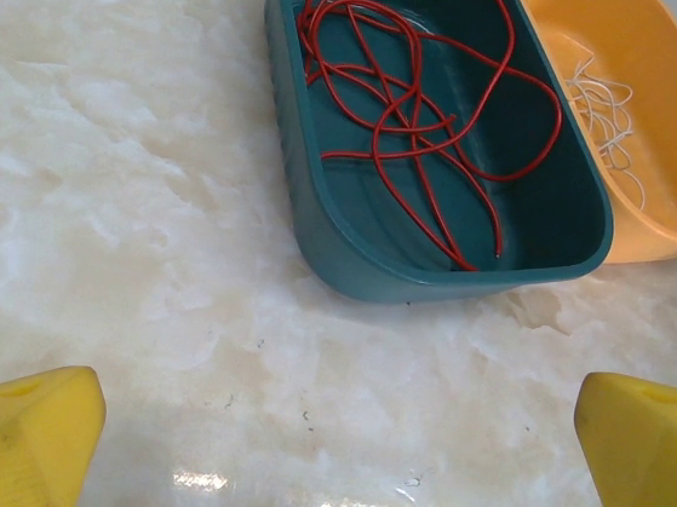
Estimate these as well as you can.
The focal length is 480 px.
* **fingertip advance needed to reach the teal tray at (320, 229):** 10.4 cm
